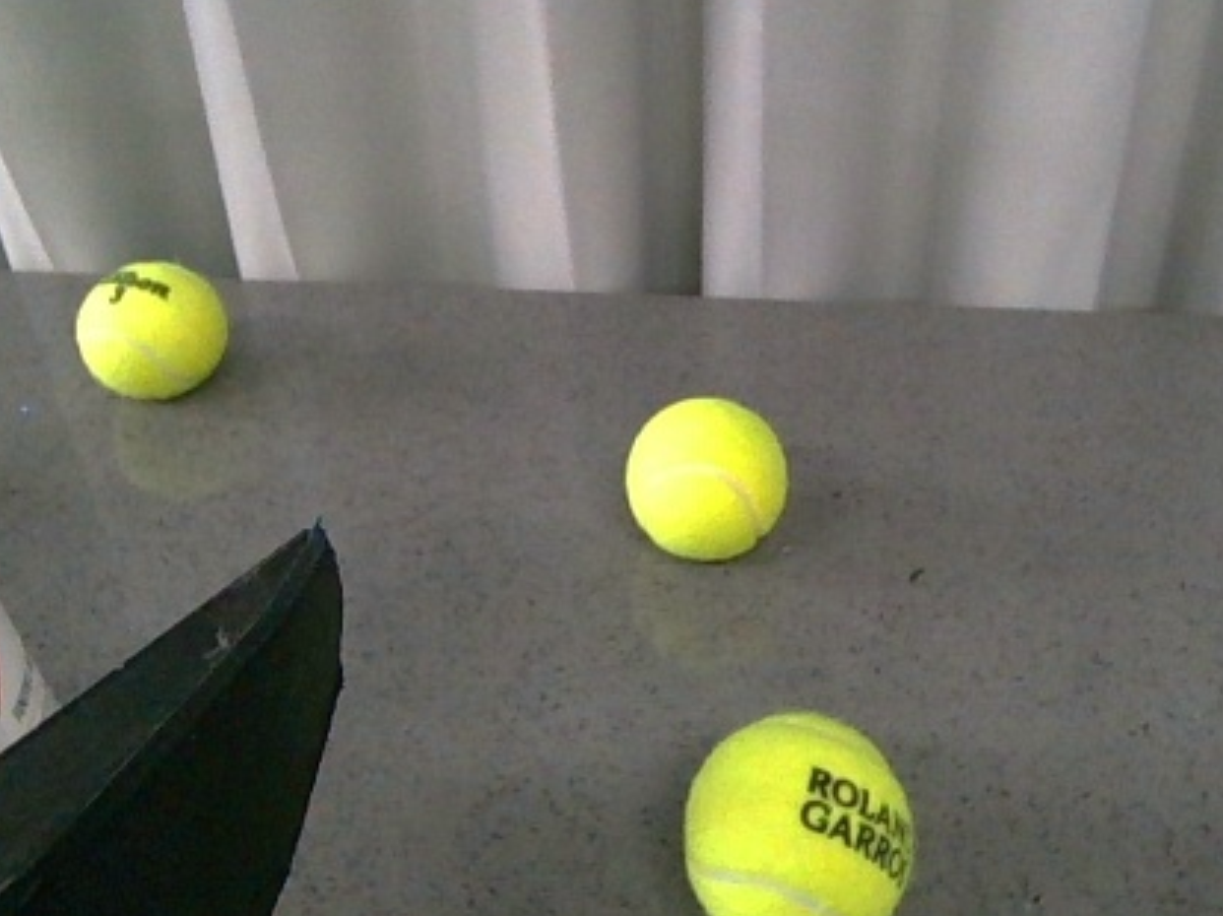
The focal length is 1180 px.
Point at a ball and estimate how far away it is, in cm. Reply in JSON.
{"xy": [796, 822], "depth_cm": 32.7}
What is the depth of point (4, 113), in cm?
65.5
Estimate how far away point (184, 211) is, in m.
0.726
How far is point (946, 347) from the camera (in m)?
0.657
